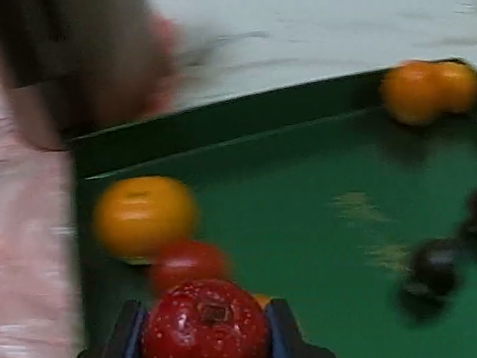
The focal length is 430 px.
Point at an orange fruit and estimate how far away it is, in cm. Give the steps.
Pixel: (140, 214)
Endpoints: (100, 241), (187, 189)
Size in pixels = sqrt((187 - 100)^2 + (241 - 189)^2) = 101 px
True size: about 4.9 cm
Depth = focal length * true size / size in pixels = 430 * 4.9 / 101 = 20.9 cm
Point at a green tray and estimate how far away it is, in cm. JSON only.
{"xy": [315, 192], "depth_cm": 24.0}
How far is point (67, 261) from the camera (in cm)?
22.0
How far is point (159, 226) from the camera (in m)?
0.196
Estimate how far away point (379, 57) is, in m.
0.327
